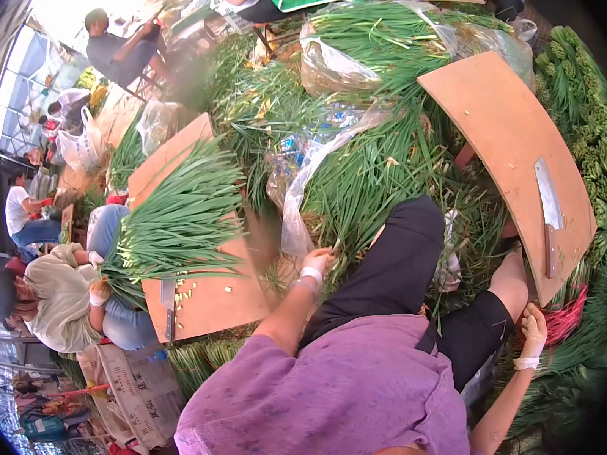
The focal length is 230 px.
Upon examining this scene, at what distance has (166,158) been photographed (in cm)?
66.1

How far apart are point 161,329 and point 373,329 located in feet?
1.992

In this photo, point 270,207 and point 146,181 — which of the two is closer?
point 146,181

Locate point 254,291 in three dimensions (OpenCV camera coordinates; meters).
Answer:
(-0.111, 0.147, 0.508)

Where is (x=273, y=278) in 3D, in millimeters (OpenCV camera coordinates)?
(-119, 207, 927)

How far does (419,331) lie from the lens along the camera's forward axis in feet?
1.179

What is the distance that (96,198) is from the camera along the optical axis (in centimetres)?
135.8

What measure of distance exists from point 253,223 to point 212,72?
1020mm

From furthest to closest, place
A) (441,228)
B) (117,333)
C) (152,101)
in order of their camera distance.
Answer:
1. (152,101)
2. (117,333)
3. (441,228)

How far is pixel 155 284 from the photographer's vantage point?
583 millimetres

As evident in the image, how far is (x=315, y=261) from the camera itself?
571 millimetres

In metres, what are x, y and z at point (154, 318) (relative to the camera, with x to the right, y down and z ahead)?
(-0.463, 0.292, 0.584)

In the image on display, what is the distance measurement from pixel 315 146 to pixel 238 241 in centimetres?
42.1

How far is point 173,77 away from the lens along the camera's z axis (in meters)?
1.375

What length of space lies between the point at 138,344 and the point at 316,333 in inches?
26.66

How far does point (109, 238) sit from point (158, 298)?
514 mm

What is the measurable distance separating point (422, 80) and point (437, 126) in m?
0.264

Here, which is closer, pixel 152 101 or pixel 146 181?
pixel 146 181

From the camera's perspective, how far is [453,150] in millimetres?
761

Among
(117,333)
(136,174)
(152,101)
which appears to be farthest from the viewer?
(152,101)

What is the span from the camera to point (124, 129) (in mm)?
1534

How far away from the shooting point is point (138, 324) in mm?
641
